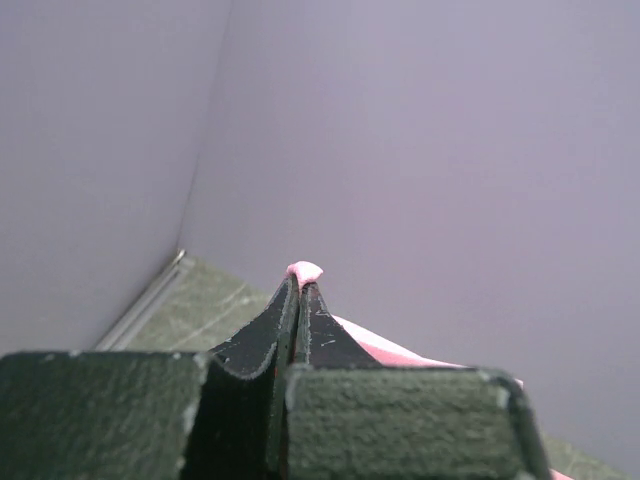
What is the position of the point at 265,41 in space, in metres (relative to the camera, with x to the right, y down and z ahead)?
(-0.079, -0.301, 0.581)

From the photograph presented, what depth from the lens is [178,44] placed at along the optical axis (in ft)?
1.573

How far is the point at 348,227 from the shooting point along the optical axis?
2.368 feet

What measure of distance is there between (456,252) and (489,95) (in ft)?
0.878

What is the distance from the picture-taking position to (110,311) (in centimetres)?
67.7

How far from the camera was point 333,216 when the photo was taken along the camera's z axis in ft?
2.356

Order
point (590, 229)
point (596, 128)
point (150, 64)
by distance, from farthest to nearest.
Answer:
point (590, 229) → point (596, 128) → point (150, 64)

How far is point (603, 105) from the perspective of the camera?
1.671 ft

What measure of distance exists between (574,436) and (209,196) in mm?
950

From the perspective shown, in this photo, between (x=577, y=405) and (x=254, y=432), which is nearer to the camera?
(x=254, y=432)

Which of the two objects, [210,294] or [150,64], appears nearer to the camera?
[150,64]

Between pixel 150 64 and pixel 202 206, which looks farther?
pixel 202 206

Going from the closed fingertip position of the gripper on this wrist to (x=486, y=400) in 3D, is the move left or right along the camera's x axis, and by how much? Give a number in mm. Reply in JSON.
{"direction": "right", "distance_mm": 20}

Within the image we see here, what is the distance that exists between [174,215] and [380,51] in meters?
0.472

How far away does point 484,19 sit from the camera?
49.4 cm

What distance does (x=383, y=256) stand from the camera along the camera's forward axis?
0.736m

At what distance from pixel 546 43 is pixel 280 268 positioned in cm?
58.4

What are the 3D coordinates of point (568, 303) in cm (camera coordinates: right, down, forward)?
(44.1, 10.7, 68.4)

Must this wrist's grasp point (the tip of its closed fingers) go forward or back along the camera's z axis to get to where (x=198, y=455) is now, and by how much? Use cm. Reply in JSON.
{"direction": "back", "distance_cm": 11.3}

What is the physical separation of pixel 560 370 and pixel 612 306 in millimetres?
183

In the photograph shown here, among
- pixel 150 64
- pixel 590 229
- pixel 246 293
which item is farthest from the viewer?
pixel 246 293

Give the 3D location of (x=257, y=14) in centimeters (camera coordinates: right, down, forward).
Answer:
(-8.9, -33.1, 56.3)

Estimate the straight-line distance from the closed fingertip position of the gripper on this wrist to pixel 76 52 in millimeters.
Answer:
330

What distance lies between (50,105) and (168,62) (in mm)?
181

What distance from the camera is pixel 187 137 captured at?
25.12 inches

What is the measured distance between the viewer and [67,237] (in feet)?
1.485

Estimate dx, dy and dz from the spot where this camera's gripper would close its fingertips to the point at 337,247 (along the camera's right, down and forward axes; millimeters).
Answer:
(42, -8, 605)
